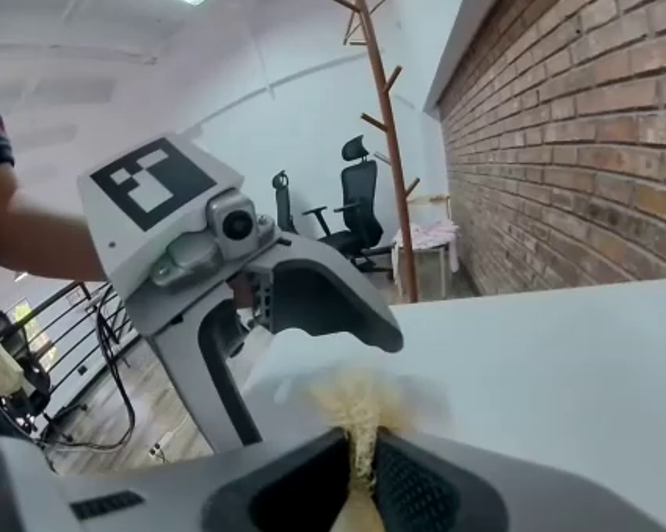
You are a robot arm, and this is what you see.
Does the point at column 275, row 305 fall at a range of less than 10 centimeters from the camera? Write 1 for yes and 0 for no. 0
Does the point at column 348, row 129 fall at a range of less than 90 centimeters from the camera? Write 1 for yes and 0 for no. 0
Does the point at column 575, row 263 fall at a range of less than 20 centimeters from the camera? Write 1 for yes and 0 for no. 0
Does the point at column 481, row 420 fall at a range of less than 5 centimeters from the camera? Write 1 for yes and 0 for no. 0
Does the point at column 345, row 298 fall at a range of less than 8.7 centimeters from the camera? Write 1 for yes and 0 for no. 0
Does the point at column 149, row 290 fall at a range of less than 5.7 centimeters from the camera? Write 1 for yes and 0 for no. 0
